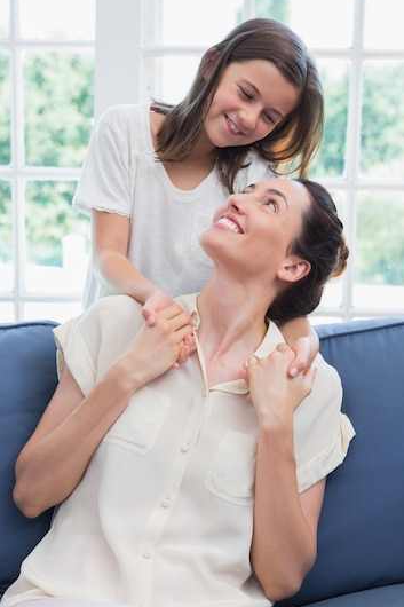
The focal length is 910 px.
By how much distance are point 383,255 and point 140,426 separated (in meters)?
1.53

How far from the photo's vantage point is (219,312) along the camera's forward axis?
176cm

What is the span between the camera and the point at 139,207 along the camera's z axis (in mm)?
2073

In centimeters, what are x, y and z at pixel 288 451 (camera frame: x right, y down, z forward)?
(15, 26, 159)

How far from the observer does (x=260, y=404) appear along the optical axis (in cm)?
160

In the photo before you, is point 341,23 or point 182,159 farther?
point 341,23

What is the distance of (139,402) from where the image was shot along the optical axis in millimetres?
1653

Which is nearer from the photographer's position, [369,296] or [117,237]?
[117,237]

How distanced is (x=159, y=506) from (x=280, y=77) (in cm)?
91

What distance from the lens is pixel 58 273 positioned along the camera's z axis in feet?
9.86

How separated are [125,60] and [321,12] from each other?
0.61 meters

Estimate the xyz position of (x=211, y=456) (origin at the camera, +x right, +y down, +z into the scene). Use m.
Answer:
(0.02, 0.27, 1.61)

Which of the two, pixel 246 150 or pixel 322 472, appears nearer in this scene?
pixel 322 472

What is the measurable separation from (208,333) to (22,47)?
1.46 m

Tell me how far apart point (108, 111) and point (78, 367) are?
2.24 feet

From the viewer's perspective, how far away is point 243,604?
1577 mm

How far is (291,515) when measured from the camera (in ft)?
5.21

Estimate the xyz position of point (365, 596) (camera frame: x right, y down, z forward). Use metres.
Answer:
(0.32, 0.56, 1.76)

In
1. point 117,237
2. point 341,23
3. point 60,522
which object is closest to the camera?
point 60,522

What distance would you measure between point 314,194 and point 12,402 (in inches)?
28.4

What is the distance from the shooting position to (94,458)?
164cm

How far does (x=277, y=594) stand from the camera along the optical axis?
1.65m

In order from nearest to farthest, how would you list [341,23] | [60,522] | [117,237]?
[60,522]
[117,237]
[341,23]
